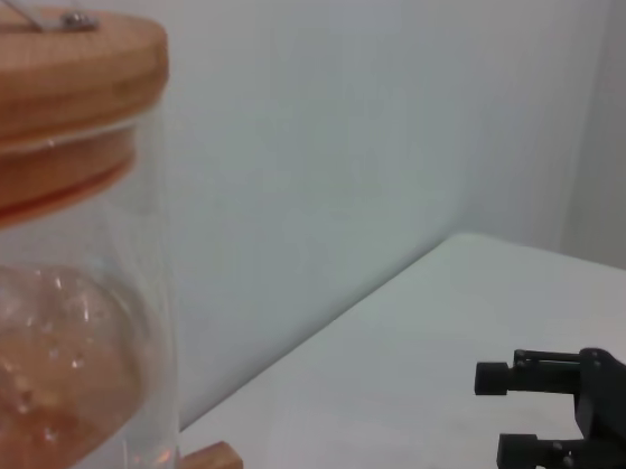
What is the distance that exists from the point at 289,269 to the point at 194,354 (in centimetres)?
11.6

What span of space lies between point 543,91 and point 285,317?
602 mm

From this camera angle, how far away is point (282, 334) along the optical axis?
594 millimetres

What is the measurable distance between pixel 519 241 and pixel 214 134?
0.73 metres

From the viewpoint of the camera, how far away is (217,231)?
1.608ft

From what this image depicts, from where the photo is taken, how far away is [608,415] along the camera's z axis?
0.32 metres

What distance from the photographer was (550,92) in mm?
1011

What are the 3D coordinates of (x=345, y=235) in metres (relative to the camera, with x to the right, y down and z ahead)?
(0.031, 0.001, 0.640)

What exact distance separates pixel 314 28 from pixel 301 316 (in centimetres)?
24.8

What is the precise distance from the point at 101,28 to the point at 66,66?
2.05 inches

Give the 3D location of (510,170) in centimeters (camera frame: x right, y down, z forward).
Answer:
(27.7, -9.0, 96.0)

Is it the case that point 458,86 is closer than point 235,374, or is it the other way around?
point 235,374

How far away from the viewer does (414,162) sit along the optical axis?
0.72m

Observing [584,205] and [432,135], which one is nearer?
[432,135]

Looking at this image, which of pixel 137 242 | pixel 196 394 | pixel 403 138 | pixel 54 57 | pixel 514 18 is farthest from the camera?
pixel 514 18

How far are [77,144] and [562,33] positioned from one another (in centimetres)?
96.6

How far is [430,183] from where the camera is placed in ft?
2.50

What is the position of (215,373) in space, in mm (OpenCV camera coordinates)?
(-75, 107, 529)

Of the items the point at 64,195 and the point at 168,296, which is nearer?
the point at 64,195

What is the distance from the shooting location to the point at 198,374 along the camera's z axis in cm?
51.4

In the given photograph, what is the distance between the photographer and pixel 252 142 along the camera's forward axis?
497 mm

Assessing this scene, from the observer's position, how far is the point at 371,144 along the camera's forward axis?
0.64m

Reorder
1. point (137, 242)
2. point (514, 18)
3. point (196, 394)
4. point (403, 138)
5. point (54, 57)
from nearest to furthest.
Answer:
point (54, 57) → point (137, 242) → point (196, 394) → point (403, 138) → point (514, 18)
